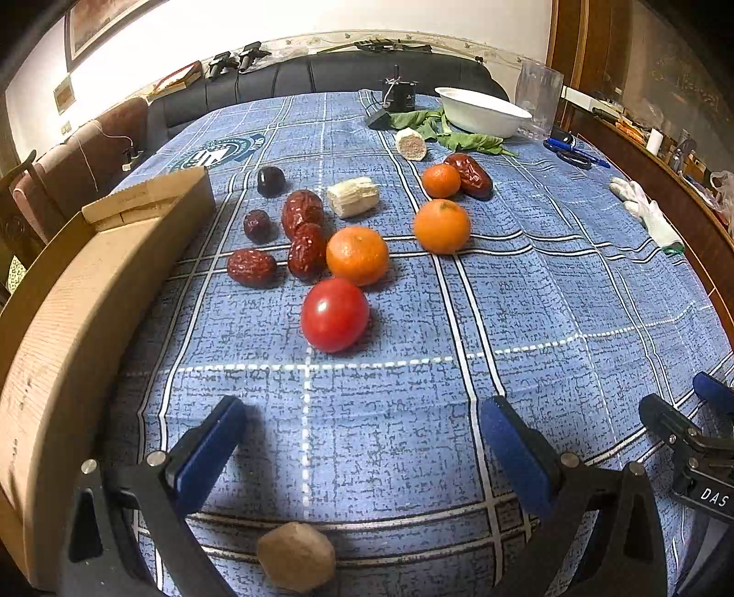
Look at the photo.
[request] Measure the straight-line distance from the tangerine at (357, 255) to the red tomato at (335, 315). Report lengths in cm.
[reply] 3.7
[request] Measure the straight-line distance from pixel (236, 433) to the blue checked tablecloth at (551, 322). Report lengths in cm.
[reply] 16.8
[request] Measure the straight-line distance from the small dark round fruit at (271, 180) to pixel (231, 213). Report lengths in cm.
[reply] 4.2
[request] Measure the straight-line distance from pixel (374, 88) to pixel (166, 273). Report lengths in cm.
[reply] 121.7
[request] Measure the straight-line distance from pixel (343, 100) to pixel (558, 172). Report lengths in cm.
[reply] 40.7
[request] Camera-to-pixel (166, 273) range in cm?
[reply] 14.6
